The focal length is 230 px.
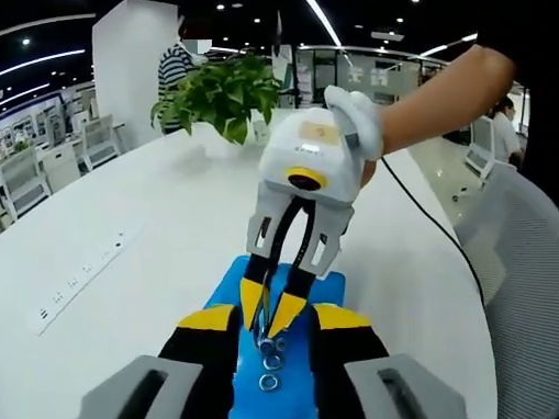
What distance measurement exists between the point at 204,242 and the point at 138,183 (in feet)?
1.24

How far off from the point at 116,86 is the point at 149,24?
3.311 ft

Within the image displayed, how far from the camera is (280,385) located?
171 millimetres

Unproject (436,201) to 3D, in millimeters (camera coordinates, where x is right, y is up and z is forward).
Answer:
(361, 16, 446)

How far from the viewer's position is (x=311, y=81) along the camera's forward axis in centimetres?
573.2

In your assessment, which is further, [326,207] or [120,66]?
[120,66]

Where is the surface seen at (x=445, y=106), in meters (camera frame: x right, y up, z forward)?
(0.175, 0.105, 0.180)

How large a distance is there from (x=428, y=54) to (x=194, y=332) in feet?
22.29

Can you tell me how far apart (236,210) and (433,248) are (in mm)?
364

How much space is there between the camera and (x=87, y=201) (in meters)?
0.50

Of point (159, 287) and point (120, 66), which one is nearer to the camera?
point (159, 287)

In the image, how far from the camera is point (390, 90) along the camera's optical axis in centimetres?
496.6

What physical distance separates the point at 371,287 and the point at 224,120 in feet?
1.75

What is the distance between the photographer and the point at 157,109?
0.56 meters

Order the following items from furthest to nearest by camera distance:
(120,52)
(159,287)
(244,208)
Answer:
(120,52)
(244,208)
(159,287)

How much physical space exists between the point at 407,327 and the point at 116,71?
3561 millimetres

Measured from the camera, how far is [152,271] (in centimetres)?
30.0

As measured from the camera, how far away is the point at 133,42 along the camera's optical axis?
1992mm

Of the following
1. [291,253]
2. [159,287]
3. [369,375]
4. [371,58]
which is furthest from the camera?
[371,58]

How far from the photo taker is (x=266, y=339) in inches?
7.86

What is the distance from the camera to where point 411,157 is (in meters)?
0.70

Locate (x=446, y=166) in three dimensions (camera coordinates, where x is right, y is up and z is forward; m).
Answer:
(2.488, 0.618, 2.763)

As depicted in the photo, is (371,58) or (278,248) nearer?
(278,248)
